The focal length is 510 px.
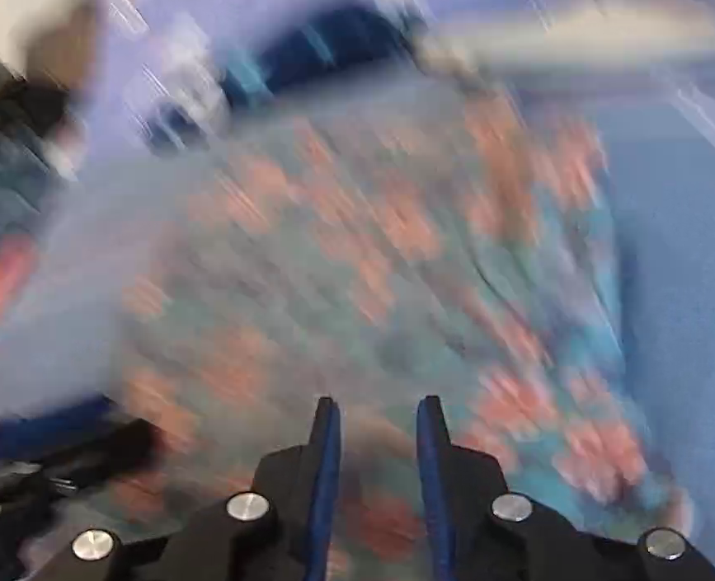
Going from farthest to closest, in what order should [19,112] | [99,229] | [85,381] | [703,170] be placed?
1. [19,112]
2. [99,229]
3. [85,381]
4. [703,170]

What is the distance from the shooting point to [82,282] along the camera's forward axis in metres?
0.355

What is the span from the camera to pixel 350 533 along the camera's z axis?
116 millimetres

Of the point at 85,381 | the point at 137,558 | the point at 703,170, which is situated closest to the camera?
the point at 137,558

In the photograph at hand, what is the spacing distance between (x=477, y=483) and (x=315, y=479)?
0.097 ft

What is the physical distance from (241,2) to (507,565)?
114.8 centimetres

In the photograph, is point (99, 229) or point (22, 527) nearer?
point (22, 527)

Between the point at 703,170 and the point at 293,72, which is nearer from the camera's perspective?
the point at 703,170

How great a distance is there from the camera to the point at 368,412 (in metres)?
0.143

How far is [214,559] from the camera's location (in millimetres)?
65

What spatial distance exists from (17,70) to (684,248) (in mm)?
1870

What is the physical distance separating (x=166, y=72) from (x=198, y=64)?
4.39 inches

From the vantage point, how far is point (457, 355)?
0.480 feet

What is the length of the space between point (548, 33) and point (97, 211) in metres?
0.453

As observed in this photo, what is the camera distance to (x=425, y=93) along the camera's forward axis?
1.233 feet

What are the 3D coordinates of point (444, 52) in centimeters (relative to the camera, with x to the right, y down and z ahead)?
(7.4, -20.8, 40.2)

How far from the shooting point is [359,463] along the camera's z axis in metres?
0.130

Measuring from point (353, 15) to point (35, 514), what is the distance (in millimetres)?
494

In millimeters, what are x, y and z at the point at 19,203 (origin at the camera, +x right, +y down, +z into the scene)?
(-723, -179, 892)

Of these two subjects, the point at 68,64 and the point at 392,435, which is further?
the point at 68,64

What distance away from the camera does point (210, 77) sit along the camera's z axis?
0.566 metres

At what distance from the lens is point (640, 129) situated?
25.0 centimetres

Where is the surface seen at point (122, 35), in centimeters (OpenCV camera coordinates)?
(-64.7, -69.0, 114.4)
